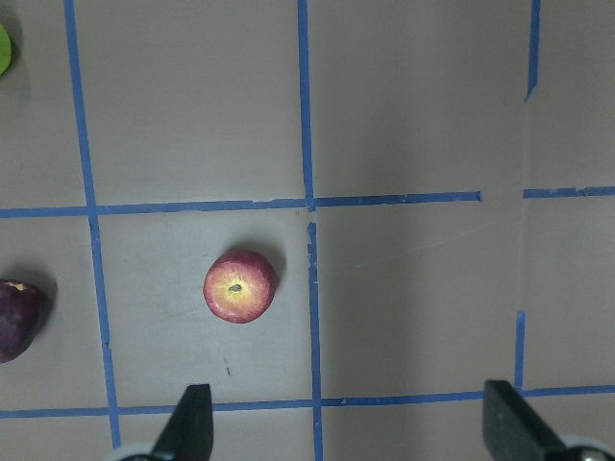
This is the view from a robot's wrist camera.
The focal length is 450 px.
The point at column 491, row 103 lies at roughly 477mm from the camera.
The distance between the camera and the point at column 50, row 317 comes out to 507mm.
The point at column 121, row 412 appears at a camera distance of 526mm.
